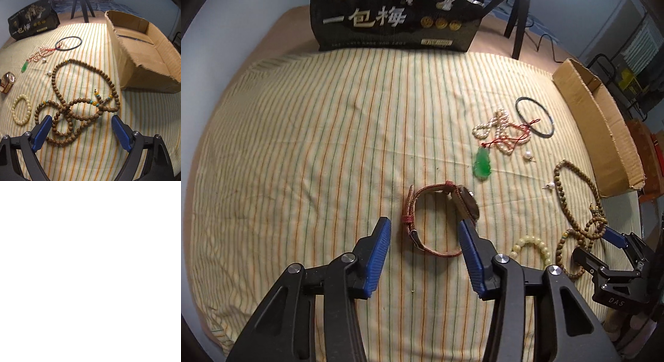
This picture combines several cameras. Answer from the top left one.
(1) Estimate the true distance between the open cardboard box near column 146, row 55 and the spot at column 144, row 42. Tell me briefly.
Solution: Best guess: 6.8 centimeters.
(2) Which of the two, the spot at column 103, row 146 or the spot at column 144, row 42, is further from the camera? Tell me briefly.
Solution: the spot at column 144, row 42
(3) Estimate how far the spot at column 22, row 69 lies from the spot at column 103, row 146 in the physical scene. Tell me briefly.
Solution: Just about 24.1 centimeters.
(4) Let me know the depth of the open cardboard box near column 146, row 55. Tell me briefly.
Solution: About 16.6 centimeters.
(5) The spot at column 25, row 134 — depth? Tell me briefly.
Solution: Approximately 5.7 centimeters.
